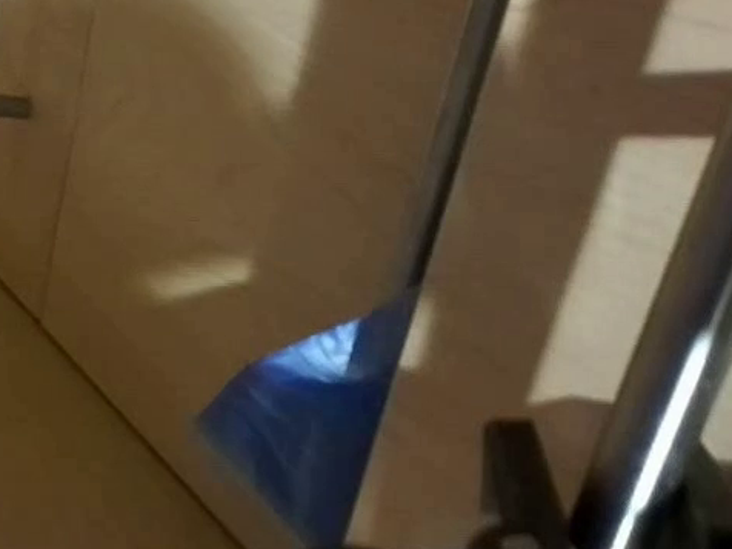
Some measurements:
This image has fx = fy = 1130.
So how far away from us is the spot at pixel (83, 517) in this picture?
around 37.3 centimetres
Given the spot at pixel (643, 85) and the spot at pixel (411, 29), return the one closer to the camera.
the spot at pixel (643, 85)
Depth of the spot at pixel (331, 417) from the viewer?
around 24.8 centimetres
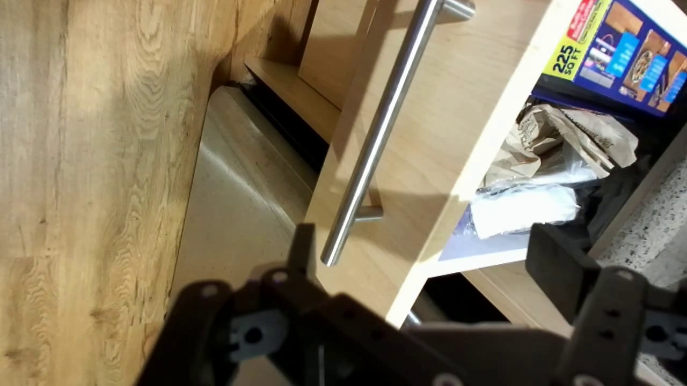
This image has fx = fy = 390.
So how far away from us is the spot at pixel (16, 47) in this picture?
around 69.2 centimetres
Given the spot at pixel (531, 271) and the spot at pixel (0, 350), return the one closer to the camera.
the spot at pixel (531, 271)
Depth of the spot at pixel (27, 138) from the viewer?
around 77.2 centimetres
